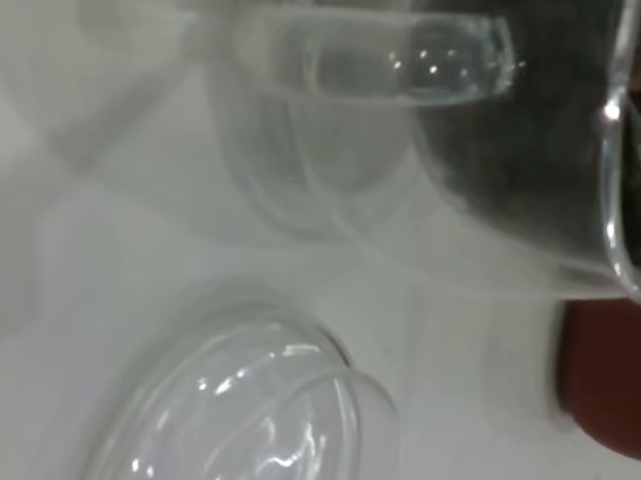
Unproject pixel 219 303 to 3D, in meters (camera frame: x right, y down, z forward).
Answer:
(-0.022, 0.014, 0.222)

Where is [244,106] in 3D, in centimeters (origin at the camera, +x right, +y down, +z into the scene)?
(-1.5, -2.7, 21.8)

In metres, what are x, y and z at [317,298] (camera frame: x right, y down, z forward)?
(-0.001, 0.014, 0.252)

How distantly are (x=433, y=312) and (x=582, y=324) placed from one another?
0.095 meters

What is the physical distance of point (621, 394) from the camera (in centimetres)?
36.2

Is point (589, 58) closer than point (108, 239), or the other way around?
point (589, 58)

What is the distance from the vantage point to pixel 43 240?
0.182 m

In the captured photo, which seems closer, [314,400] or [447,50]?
[447,50]

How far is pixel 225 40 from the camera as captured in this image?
21.0cm

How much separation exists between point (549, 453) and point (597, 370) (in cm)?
5.5

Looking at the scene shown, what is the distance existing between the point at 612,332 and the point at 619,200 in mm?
200

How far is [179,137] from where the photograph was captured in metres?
0.204

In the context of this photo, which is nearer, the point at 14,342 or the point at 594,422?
the point at 14,342

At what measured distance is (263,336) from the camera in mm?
235

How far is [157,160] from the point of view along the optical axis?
200 mm

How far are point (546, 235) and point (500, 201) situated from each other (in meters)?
0.011

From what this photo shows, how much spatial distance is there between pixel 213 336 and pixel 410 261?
0.262 ft

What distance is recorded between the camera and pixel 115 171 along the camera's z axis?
19.2 cm

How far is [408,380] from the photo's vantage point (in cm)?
29.8

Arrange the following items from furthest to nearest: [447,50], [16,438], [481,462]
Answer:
[481,462] → [16,438] → [447,50]

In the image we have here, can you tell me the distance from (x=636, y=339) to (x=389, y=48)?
0.226 metres

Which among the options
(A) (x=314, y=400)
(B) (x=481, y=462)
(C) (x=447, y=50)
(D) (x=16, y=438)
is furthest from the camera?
(B) (x=481, y=462)

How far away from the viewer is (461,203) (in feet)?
0.679
